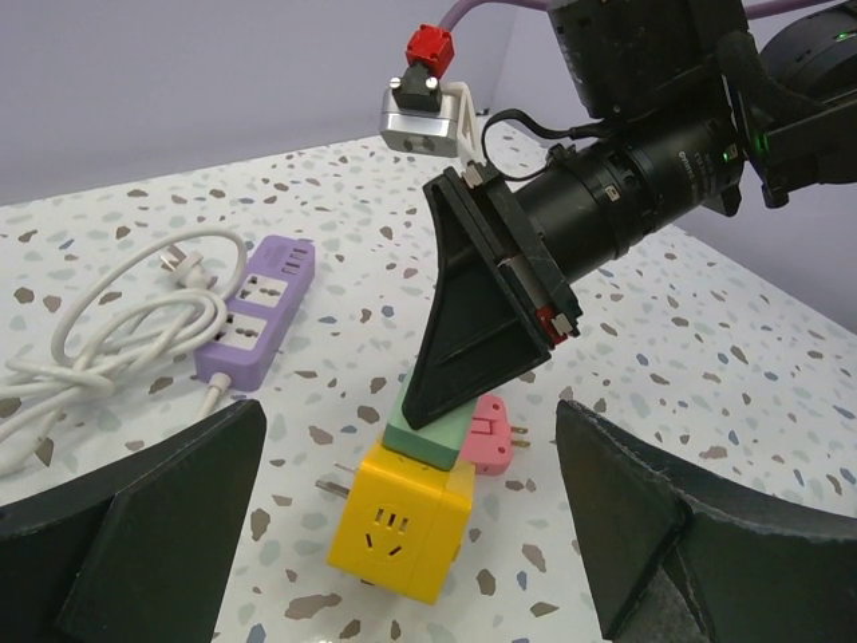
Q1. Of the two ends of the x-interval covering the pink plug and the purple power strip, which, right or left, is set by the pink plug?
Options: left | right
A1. right

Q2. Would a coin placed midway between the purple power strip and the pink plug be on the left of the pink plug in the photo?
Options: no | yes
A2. yes

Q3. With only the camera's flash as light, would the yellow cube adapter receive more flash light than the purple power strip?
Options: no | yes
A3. yes

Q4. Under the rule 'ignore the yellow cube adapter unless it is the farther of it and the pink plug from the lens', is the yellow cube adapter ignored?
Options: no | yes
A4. yes

